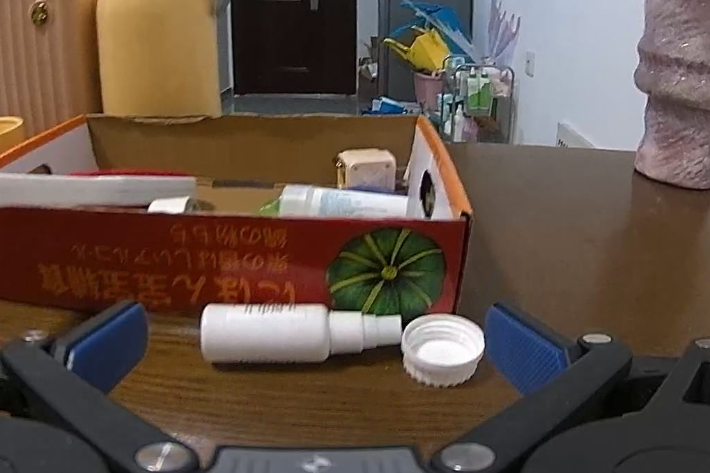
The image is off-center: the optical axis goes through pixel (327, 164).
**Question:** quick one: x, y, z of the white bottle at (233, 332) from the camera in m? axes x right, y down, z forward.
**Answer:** (-0.040, 0.070, 0.233)

